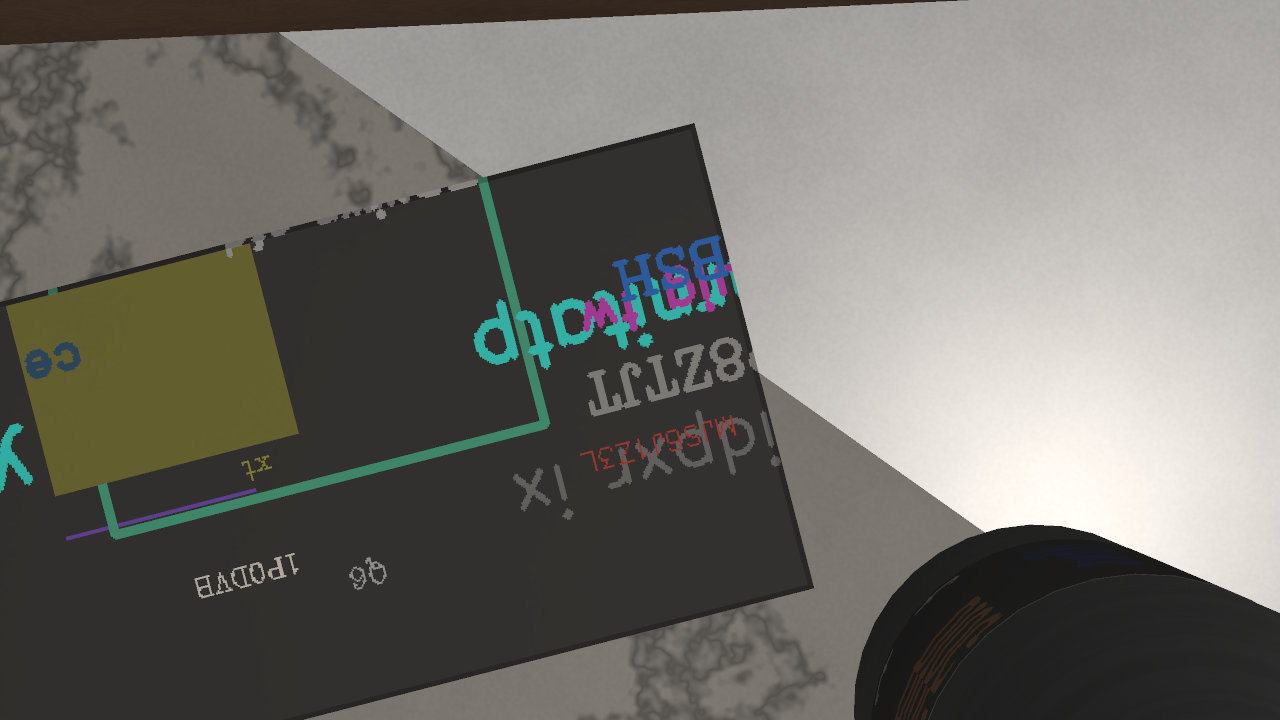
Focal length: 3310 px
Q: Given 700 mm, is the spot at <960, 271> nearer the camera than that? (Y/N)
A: Y.
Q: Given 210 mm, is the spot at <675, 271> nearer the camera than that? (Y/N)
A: N.
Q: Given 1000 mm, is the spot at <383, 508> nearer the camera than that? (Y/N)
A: Y.
